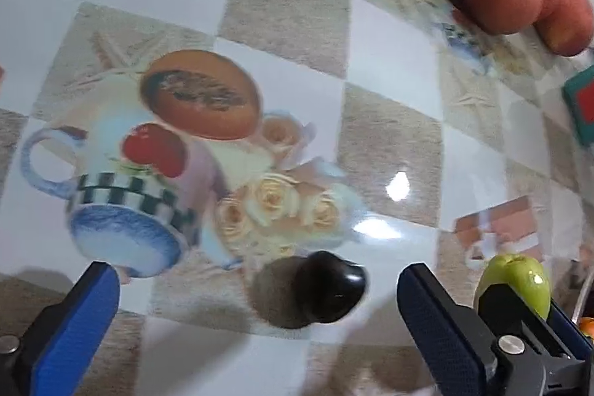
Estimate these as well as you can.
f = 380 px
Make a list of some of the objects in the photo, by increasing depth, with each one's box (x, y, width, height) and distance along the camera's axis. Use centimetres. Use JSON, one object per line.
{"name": "green fruit", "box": [474, 253, 77, 66], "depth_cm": 12.2}
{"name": "dark round fruit", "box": [293, 251, 74, 72], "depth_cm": 13.3}
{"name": "red apple", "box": [121, 124, 39, 41], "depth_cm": 14.6}
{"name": "red apple", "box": [153, 129, 35, 49], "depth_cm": 14.8}

